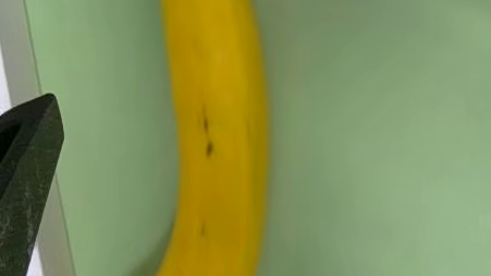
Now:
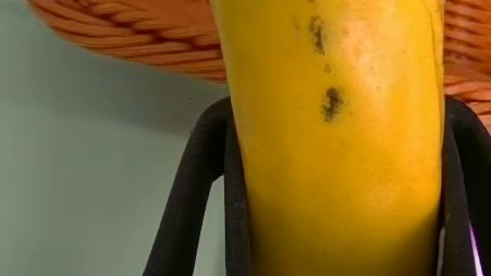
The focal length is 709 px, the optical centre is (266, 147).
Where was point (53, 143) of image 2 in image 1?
[486, 56]
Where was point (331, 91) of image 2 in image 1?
moved
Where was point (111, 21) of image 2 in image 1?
out of view
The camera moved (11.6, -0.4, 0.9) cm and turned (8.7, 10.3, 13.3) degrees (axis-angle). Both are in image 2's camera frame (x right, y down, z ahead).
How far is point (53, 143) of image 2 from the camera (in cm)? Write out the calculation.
Match in image 1: (486, 56)
Lens distortion: small
With the camera's turn undone = (486, 56) rotated by (-8.7, -10.3, -13.3) degrees = (338, 133)
Shift in x = 338 - 53 = 285 px
Pixels from centre = 338 - 266 = 72 px
Depth = (focal length × move right - pixels from centre × move ahead) / shift = (709 × 11.6 - 72 × 0.9) / 285 = (8224.4 - 64.8) / 285 = 8159.6 / 285 = 28.6 cm
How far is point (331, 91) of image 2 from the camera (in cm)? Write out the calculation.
Match in image 1: it moved, so can't triangulate
Depth ≈ 8.5 cm
